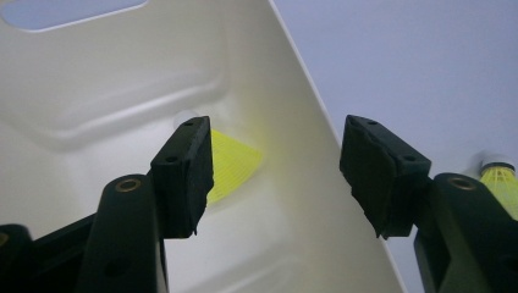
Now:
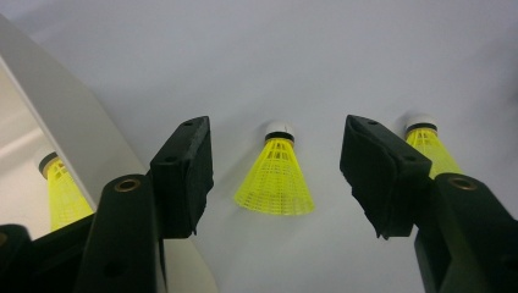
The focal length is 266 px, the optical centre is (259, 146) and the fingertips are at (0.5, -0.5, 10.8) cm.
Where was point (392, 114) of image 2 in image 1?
[469, 149]
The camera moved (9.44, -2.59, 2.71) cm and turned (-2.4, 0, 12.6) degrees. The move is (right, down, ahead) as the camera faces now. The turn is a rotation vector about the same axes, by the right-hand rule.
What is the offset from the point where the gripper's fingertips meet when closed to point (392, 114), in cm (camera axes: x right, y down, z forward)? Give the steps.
In image 1: (469, 149)
Lens distortion: small
Corrected for the turn = (469, 149) rotated by (2.4, 0, -12.6) degrees = (464, 92)
Parallax in x = 464 - 392 = 72 px
Pixels from centre = 464 - 259 = 205 px
Depth = (focal length * move right - pixels from centre * move ahead) / parallax = (266 * 9.44 - 205 * 2.71) / 72 = (2511.04 - 555.55) / 72 = 1955.49 / 72 = 27.2 cm
Right of the camera ≈ 13.8 cm
Down from the camera ≈ -3.4 cm
Offset = (right, down, depth) - fingertips = (13.8, -3.4, 27.2) - (0.5, -0.5, 10.8) = (13.3, -2.9, 16.4) cm
If I closed now, would that point be between the fingertips? no
